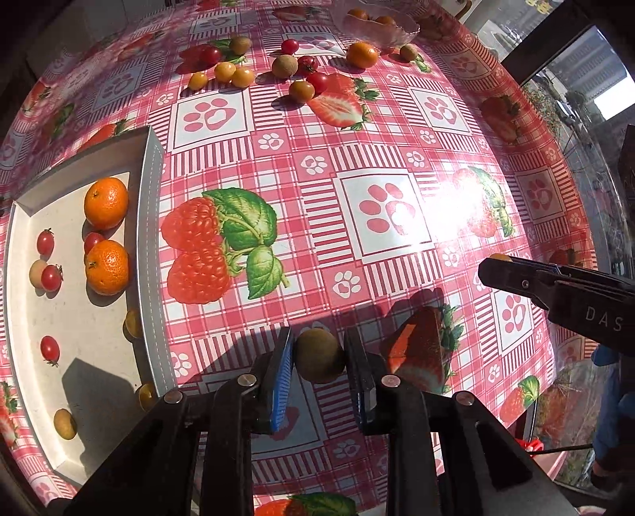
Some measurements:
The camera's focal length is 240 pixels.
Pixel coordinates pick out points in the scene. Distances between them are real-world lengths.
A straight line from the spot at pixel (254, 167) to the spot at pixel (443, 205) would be 16.6 cm long.
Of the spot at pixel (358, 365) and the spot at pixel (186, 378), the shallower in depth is the spot at pixel (358, 365).
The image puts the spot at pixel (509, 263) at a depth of 11.9 cm.
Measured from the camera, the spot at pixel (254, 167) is 17.0 cm away.
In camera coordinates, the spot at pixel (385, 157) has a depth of 19.2 cm.
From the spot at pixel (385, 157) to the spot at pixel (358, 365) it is 17.4 cm.
